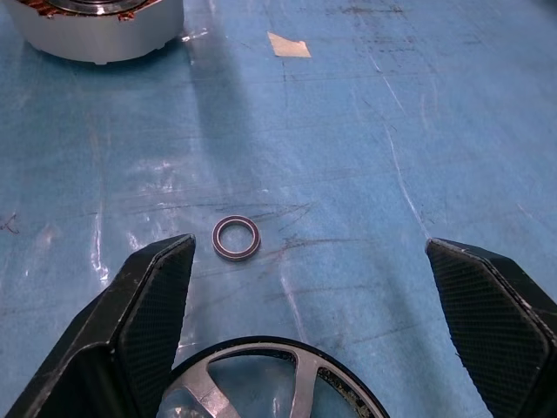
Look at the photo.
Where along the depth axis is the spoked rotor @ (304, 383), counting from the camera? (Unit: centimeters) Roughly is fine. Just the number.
11
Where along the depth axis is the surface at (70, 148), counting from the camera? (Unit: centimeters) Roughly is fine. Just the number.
16
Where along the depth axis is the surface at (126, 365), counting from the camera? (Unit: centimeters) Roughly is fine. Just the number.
6
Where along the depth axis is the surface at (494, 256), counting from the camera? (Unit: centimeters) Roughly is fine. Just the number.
8
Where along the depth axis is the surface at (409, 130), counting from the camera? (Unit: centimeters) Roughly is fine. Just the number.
20
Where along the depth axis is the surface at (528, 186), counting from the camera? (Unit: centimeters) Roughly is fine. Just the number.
19
